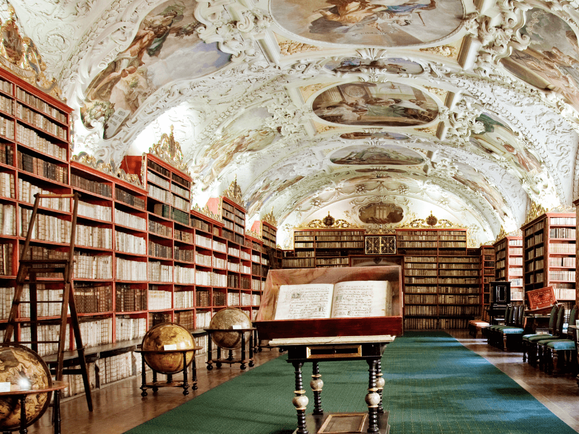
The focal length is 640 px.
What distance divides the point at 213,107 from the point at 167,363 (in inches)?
285

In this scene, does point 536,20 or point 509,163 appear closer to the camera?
point 536,20

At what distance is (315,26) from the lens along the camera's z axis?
37.8ft

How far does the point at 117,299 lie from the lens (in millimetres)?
11307

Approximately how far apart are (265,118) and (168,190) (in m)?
3.74

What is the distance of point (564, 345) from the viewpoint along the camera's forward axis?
10.6 metres

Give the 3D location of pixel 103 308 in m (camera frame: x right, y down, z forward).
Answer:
(-3.10, 1.52, 10.67)

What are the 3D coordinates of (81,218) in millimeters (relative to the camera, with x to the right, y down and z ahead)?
(-3374, 23, 10396)

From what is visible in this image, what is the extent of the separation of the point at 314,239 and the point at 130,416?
2274 cm

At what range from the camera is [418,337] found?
76.2 feet

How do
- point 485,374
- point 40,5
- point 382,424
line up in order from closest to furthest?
point 382,424, point 40,5, point 485,374

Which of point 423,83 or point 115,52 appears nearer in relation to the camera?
point 115,52

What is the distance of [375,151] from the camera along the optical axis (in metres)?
22.3

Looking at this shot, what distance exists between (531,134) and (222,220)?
29.2ft

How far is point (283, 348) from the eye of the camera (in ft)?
18.7

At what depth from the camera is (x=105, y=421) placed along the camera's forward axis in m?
7.22

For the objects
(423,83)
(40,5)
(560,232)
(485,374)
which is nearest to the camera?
(40,5)

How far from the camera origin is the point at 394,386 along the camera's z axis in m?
10.0

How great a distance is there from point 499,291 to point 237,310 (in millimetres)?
12096

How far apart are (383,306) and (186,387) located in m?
4.55

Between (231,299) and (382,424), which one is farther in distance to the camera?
(231,299)

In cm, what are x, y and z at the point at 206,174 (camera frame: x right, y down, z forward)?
(-219, -111, 1694)

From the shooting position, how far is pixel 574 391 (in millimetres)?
9294
